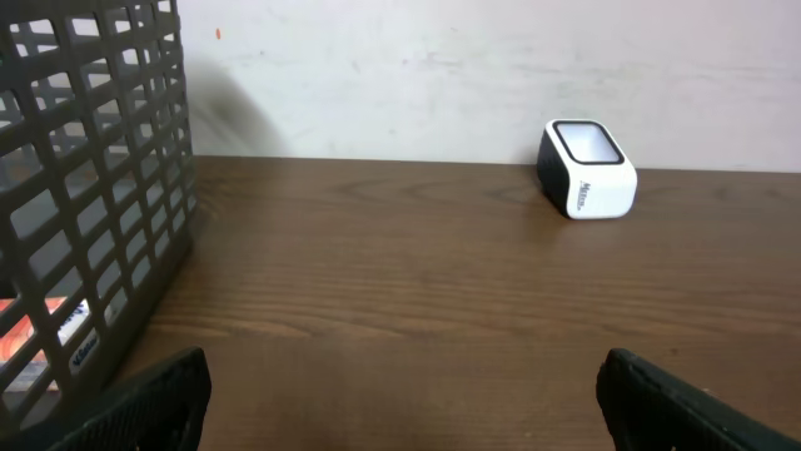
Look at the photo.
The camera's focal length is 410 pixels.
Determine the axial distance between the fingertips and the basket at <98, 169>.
140 mm.

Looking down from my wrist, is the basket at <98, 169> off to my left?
Yep.

